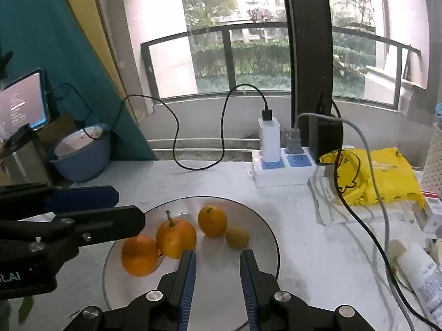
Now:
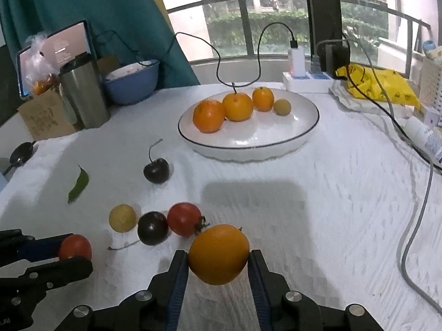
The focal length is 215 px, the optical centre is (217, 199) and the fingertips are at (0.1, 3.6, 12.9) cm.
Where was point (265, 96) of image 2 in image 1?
[215, 220]
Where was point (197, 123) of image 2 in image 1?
[126, 264]
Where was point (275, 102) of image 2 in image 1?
[228, 230]
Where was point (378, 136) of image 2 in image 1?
[362, 276]
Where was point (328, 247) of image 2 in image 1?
out of view
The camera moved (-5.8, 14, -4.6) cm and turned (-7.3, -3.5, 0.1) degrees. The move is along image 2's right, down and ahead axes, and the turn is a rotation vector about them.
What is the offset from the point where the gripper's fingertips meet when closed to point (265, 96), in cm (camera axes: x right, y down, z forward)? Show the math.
In image 1: (215, 220)
Lens distortion: too large to triangulate
Estimated depth: about 27.1 cm
Right of the camera: about 6.8 cm
Down from the camera: about -14.4 cm
From the fingertips = (right, down, depth) - fingertips = (6.8, -14.4, 27.1) - (0.1, 3.6, 12.9) = (6.7, -18.0, 14.2) cm
Would closing now pinch that exact spot? no
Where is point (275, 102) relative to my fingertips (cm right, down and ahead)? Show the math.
In image 1: (228, 230)
Lens distortion: too large to triangulate
Estimated depth: about 27.1 cm
Right of the camera: about 8.2 cm
Down from the camera: about -13.6 cm
From the fingertips = (right, down, depth) - fingertips = (8.2, -13.6, 27.1) - (0.1, 3.6, 12.9) = (8.1, -17.2, 14.2) cm
Would closing now pinch that exact spot? no
